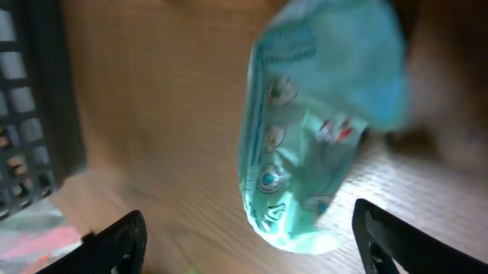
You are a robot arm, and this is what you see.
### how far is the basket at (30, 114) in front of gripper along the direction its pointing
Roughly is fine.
~0.18 metres

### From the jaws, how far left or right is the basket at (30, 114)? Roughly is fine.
0.23 metres to the left

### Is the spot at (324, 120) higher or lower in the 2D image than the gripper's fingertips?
higher

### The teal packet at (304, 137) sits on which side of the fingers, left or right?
right

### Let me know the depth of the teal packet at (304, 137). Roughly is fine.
~0.09 metres

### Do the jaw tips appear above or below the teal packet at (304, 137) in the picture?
below

